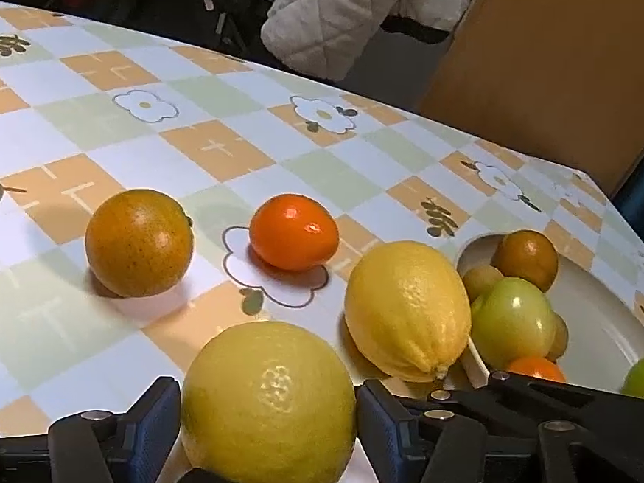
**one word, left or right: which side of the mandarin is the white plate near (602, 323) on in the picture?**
right

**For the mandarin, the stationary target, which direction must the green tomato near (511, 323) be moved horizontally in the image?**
left

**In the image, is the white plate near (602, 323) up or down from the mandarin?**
down

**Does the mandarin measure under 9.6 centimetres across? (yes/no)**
yes

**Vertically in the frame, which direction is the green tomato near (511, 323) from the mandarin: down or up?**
down

